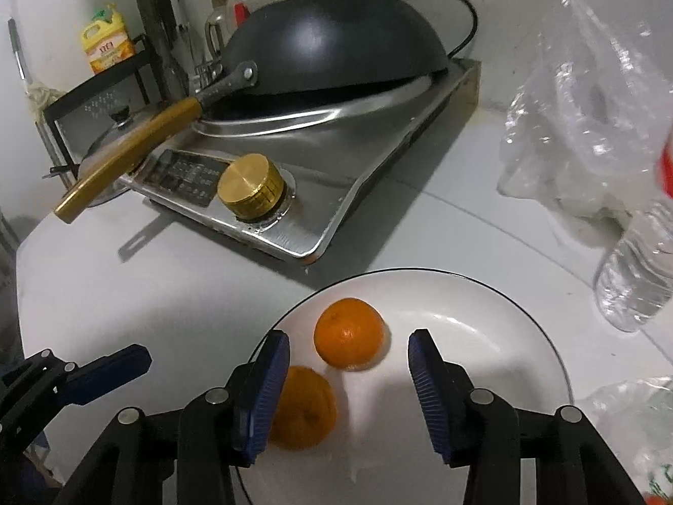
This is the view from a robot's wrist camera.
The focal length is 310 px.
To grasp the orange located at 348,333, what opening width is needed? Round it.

0.04 m

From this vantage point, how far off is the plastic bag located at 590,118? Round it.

0.16 m

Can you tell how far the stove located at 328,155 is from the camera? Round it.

0.21 m

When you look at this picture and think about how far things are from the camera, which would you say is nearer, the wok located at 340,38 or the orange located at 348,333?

the orange

